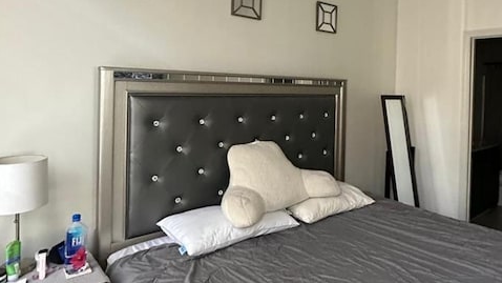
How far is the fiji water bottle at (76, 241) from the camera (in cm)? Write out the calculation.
Edges: (72, 215), (71, 263)
Real size ~ 20.3 cm
Apparent size = sqrt((72 - 71)**2 + (263 - 215)**2) = 48 px
Focal length ~ 370 px
Distance from the camera = focal length * real size / apparent size = 370 * 20.3 / 48 = 156.5 cm
